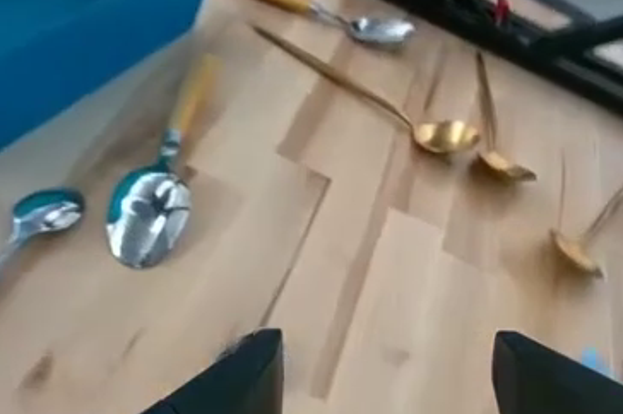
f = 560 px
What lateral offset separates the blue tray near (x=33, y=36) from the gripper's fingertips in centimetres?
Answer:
16.5 cm left
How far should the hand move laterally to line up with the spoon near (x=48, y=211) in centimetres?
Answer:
16.4 cm left
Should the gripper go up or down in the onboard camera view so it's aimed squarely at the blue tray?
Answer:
up
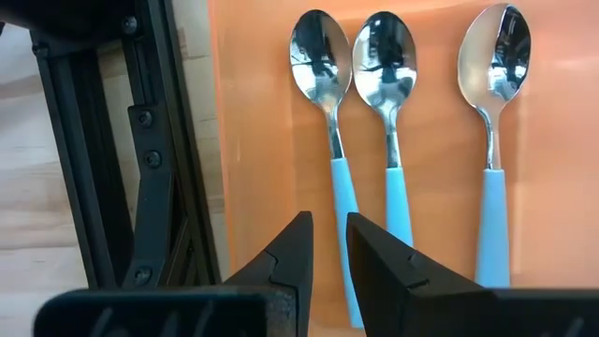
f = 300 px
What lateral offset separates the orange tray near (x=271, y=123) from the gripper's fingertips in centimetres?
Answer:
2.6 cm left
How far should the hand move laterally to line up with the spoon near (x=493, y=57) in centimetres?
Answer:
7.4 cm right
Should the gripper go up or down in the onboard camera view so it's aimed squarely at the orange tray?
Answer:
up
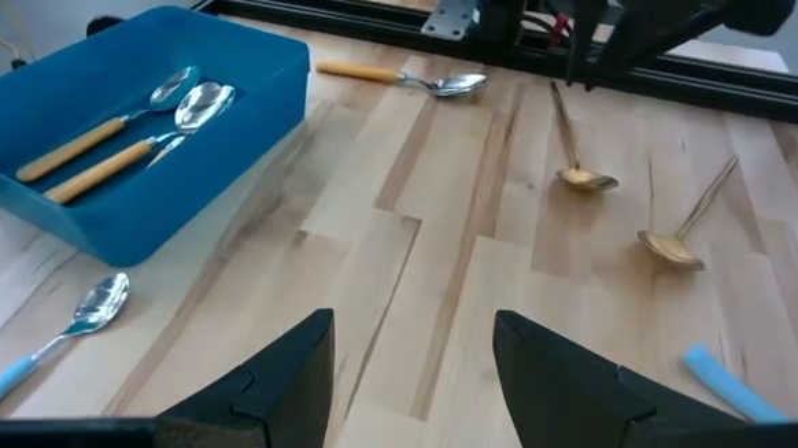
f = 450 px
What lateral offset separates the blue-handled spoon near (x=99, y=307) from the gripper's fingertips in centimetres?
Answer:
18.8 cm left
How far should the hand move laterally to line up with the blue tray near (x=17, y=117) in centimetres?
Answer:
30.8 cm left
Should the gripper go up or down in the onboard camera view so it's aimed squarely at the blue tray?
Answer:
up
